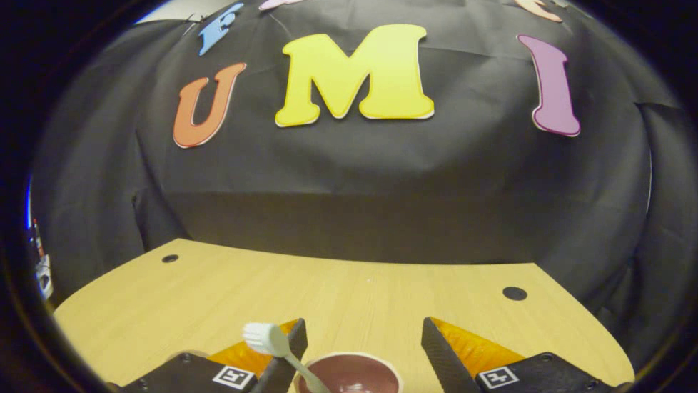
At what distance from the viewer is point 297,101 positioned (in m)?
0.47

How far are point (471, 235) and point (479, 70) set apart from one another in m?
0.41

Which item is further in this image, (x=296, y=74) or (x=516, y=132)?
(x=296, y=74)

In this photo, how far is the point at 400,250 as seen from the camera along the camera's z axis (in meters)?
0.48

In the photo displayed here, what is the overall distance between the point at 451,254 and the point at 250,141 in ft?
1.82

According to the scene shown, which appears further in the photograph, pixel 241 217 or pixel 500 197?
pixel 241 217

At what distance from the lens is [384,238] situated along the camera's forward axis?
0.48 m

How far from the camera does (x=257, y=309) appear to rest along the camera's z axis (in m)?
0.32

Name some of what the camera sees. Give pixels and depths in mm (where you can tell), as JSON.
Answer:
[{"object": "white toothbrush", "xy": [295, 361], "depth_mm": 89}, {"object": "cup", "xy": [351, 391]}]

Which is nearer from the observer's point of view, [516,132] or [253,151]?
[516,132]

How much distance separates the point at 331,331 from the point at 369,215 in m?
0.27

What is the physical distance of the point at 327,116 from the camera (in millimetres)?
456

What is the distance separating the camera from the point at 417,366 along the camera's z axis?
19.2 centimetres

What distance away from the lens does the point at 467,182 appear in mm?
404

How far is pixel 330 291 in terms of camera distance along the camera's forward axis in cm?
38.4

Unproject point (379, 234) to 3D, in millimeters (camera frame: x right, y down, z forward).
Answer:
(64, 90, 477)

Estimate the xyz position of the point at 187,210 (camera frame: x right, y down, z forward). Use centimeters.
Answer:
(-49.9, 2.7, 57.2)

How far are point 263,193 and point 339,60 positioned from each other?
38.9 centimetres
